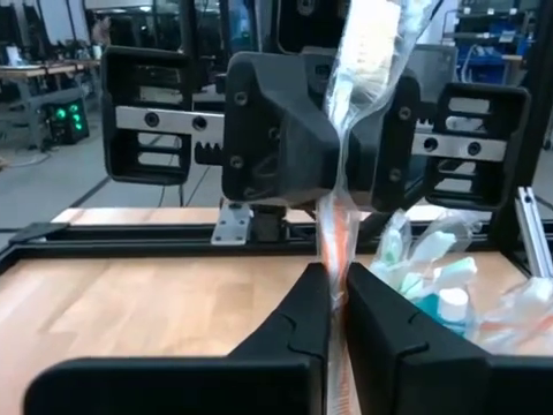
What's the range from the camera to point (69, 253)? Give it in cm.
roughly 55.7 cm
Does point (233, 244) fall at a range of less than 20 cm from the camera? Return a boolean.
false
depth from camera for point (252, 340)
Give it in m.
roughly 0.064 m
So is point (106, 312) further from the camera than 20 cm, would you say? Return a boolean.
true
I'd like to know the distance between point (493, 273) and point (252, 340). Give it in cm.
roughly 54.6 cm
